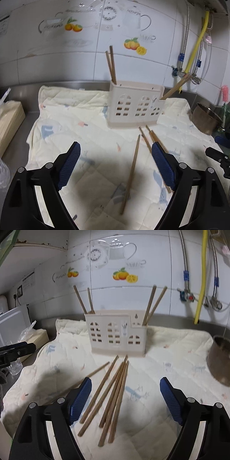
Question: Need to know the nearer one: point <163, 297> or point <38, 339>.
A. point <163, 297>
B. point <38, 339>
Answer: A. point <163, 297>

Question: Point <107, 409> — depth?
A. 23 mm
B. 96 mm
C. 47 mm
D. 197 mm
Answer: D. 197 mm

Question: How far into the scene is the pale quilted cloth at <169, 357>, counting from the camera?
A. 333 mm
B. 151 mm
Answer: A. 333 mm

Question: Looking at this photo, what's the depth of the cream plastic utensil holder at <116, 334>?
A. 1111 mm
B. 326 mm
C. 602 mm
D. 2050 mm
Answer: B. 326 mm

